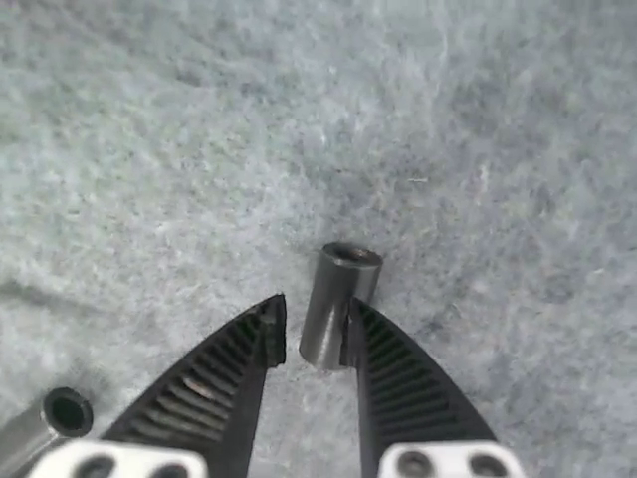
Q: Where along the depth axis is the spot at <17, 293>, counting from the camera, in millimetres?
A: around 137 millimetres
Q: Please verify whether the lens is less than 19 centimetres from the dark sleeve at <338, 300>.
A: yep
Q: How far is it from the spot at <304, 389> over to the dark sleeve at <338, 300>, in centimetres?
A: around 4.4 centimetres
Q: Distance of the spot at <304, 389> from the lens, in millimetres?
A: around 150 millimetres
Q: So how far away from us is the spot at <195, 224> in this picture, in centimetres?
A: around 13.3 centimetres
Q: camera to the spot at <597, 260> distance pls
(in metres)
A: around 0.139 metres
